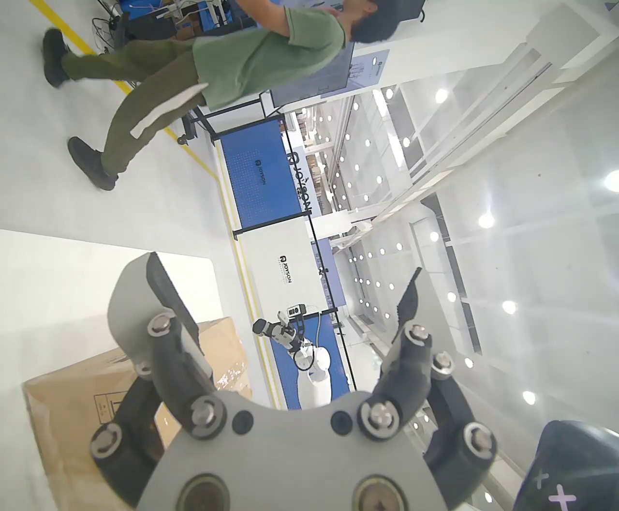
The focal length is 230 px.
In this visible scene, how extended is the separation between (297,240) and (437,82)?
393.0 centimetres

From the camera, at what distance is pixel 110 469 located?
0.175ft

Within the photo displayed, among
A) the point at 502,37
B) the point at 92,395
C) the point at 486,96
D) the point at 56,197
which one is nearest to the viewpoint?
the point at 92,395

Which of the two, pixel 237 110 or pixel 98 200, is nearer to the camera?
pixel 98 200

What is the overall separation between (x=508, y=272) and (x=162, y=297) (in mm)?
5276

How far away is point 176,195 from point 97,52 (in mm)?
1064

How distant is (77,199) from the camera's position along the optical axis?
3.469 ft

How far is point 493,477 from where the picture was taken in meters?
3.77

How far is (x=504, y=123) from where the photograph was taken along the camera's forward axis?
3024mm

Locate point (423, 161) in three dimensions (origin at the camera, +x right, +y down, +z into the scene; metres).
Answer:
(2.645, -2.028, 4.702)

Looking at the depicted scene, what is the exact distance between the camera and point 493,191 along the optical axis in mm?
3811

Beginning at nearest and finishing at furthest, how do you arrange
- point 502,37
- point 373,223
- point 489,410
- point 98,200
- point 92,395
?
point 92,395
point 98,200
point 502,37
point 489,410
point 373,223

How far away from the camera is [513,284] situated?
3768 millimetres

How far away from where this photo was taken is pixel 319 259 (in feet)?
11.01

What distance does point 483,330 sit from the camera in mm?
4434

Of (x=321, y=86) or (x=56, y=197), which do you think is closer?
(x=56, y=197)

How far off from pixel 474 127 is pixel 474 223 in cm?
168.2

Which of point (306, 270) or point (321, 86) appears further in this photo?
point (306, 270)

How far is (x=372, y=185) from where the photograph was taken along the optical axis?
6316mm

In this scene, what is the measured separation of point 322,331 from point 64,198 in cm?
290.5

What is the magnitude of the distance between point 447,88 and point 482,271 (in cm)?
335.2

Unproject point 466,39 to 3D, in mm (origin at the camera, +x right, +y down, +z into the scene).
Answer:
(1844, -2373, 2248)

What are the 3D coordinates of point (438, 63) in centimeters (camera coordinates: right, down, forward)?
(170.4, -234.8, 258.8)
